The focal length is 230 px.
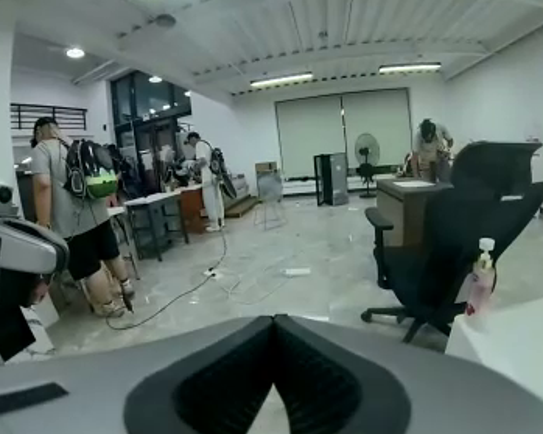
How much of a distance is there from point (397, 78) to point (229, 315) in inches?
234.50

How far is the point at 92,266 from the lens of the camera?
156.0cm

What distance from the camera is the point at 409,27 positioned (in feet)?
8.492

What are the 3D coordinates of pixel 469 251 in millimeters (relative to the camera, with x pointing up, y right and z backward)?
(-132, 712, -703)

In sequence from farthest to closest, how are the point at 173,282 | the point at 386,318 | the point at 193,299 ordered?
the point at 173,282
the point at 193,299
the point at 386,318

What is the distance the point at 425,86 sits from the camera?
4.548 m

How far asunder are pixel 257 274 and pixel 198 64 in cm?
359.9

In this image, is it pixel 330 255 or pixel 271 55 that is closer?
pixel 330 255

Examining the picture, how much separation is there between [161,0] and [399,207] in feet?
9.633

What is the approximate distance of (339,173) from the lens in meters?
4.413

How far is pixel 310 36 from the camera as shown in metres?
2.973

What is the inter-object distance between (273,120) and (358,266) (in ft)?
14.418

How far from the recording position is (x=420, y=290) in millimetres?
843

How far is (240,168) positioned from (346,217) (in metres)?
3.190

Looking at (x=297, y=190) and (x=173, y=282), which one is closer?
(x=173, y=282)

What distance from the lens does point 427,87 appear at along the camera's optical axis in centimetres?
454.5

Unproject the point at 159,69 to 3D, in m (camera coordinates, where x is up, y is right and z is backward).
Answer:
(2.243, -1.720, -3.013)

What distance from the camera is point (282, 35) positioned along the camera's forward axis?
9.445 feet

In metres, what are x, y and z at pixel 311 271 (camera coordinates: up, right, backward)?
(-0.507, 0.374, -2.146)

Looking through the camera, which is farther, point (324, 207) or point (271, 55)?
point (324, 207)

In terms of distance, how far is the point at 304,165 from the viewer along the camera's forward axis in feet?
18.188

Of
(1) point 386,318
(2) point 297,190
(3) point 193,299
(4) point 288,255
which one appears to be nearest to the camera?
(1) point 386,318

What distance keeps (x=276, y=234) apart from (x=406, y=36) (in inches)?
149.90
